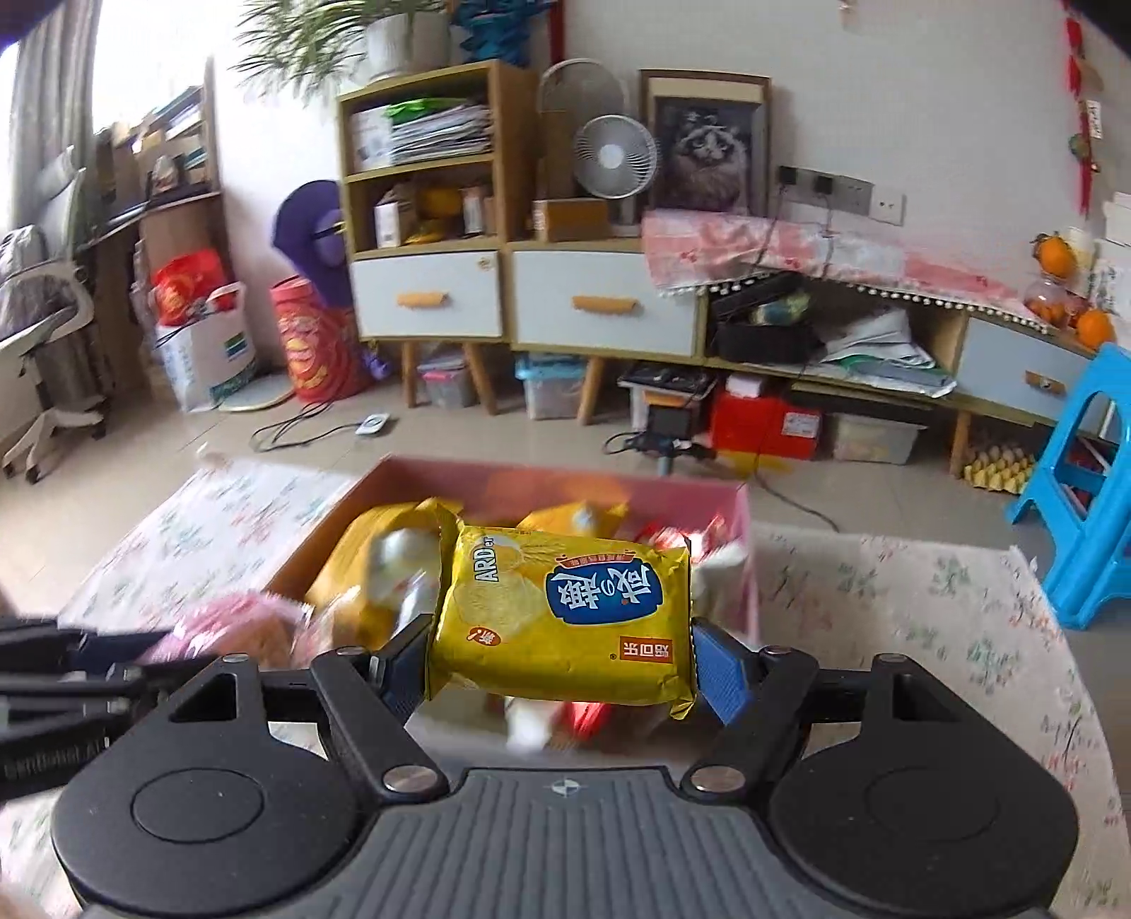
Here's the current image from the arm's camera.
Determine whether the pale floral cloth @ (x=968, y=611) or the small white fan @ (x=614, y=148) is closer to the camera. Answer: The pale floral cloth
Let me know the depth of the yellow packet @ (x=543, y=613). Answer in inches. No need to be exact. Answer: Roughly 5 inches
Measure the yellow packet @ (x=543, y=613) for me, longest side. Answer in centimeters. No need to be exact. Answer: Roughly 6 centimeters
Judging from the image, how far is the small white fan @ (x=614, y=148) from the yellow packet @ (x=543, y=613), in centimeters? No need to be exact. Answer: Roughly 105 centimeters
